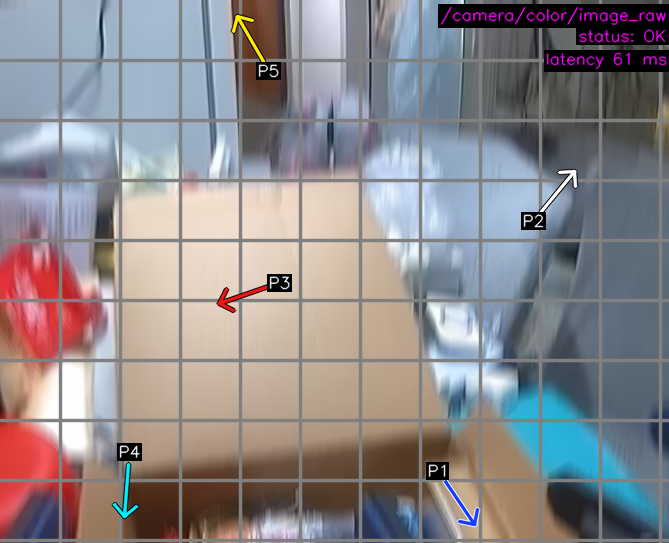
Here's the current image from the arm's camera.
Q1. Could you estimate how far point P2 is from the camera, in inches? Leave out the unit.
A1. 85.2

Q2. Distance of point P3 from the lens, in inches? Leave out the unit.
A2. 15.2

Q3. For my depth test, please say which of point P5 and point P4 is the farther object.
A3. point P5

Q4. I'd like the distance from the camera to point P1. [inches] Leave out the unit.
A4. 11.7

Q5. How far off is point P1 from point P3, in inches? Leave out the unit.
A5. 9.4

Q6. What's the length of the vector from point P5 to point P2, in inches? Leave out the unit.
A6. 101.7

